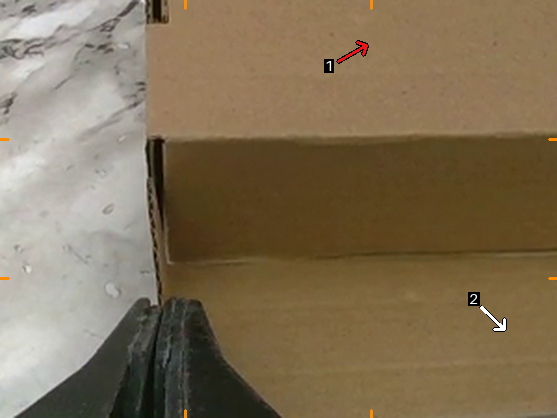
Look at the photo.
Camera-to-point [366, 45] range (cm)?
The depth is 16.5 centimeters.
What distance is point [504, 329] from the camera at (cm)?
Depth: 18.8 centimeters.
